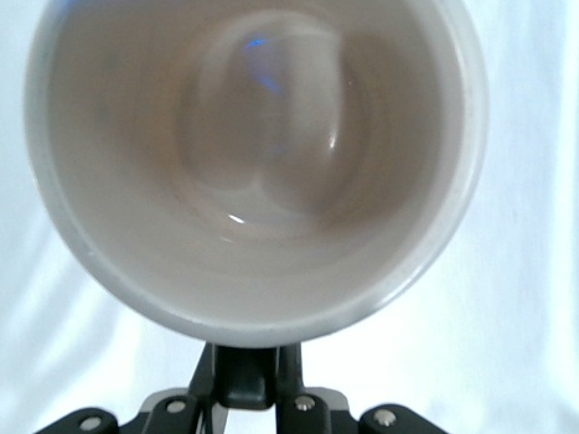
> Give the 3D distance separating the surface at 324,311 and the cloth at pixel 578,139.
27.4 centimeters
> Guess how far the cloth at pixel 578,139 is from the lens.
30.1 centimeters
> Which one is more in the foreground, the surface at 139,143 or the surface at 505,24?
the surface at 139,143
> Work out how far the surface at 24,109 is from the camera's viewpoint.
10.3 centimeters
> From the camera, how far is the surface at 45,110?
10.4 centimeters
